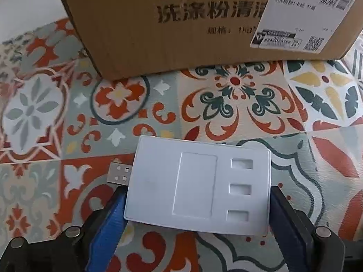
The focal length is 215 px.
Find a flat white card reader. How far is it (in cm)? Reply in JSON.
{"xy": [199, 184], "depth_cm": 10.8}
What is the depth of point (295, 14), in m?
0.121
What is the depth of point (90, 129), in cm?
14.5
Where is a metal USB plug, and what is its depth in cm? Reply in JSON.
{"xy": [120, 173], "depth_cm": 13.3}
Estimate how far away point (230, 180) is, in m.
0.109
